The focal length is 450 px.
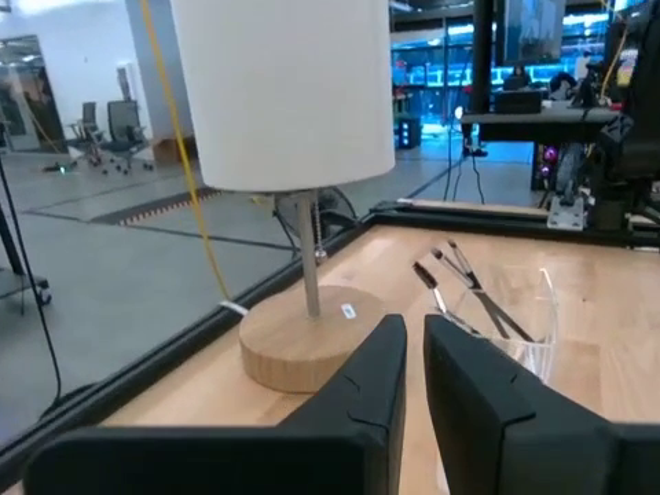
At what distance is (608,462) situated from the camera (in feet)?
0.117

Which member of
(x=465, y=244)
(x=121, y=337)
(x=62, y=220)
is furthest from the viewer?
(x=62, y=220)

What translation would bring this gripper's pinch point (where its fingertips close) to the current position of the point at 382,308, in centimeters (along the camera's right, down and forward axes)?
(3.2, 3.8, 31.5)

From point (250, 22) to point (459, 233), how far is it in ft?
1.686

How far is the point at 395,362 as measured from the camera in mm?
77

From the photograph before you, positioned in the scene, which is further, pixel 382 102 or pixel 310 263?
pixel 310 263

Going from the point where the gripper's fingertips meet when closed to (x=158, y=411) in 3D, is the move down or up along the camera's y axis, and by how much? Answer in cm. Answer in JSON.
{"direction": "down", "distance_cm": 11.4}

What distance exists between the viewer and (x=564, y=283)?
1.667 ft

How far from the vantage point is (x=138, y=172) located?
5.725 metres

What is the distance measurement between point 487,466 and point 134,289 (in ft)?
9.847

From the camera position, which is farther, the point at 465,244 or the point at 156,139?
the point at 156,139

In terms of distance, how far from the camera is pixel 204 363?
1.409 feet

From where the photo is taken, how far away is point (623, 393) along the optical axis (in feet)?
1.076

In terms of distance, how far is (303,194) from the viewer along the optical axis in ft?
1.215

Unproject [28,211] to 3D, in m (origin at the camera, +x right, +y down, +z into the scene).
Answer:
(-3.042, -0.368, 4.741)

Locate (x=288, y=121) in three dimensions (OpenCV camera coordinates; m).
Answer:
(-0.027, -0.082, 0.293)

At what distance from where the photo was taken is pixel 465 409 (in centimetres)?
7.3

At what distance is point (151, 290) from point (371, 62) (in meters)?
2.713

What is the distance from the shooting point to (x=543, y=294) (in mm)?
487

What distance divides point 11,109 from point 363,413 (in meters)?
6.526

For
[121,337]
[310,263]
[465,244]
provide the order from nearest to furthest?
[310,263] < [465,244] < [121,337]

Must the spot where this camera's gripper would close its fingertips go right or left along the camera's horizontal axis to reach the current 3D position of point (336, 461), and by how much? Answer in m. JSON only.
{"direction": "left", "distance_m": 0.019}

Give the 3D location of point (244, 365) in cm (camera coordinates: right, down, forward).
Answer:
(-7.6, 10.5, 40.4)

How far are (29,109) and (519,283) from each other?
6.237m

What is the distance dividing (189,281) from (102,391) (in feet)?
8.393

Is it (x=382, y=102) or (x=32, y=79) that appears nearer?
(x=382, y=102)

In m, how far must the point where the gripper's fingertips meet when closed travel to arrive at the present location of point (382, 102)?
0.243
